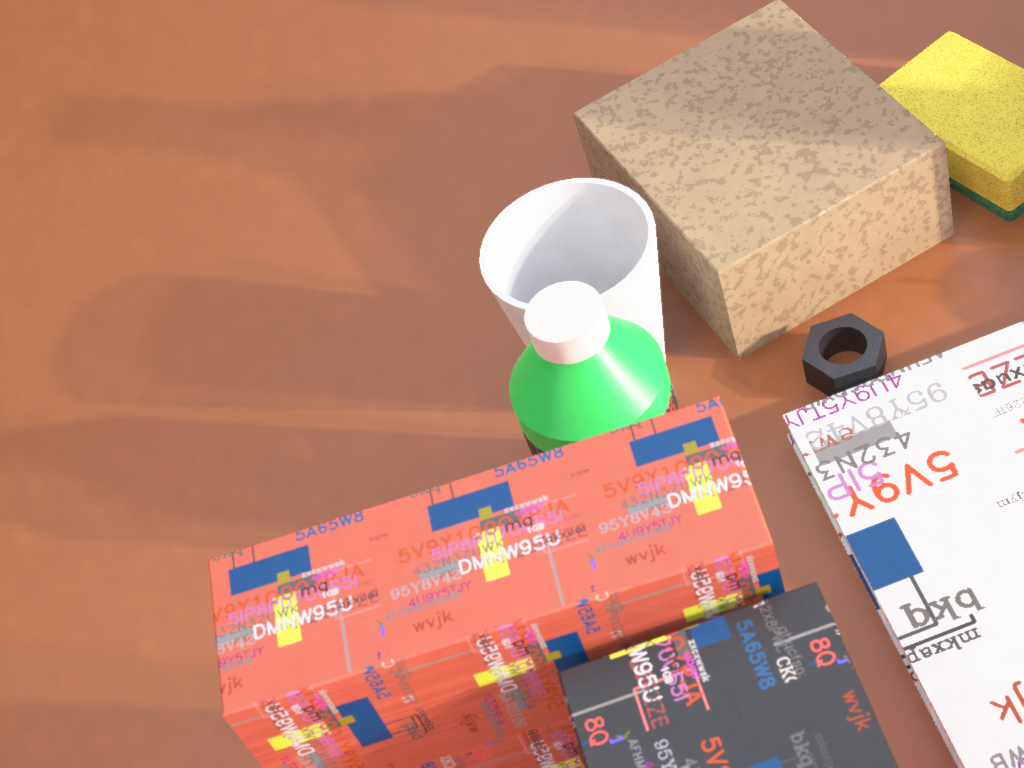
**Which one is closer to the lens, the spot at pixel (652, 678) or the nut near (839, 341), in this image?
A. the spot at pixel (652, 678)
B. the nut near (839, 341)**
A. the spot at pixel (652, 678)

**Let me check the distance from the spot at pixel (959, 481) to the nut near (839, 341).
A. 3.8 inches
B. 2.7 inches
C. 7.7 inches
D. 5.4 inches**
A. 3.8 inches

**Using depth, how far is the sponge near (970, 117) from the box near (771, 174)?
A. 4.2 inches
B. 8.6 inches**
A. 4.2 inches

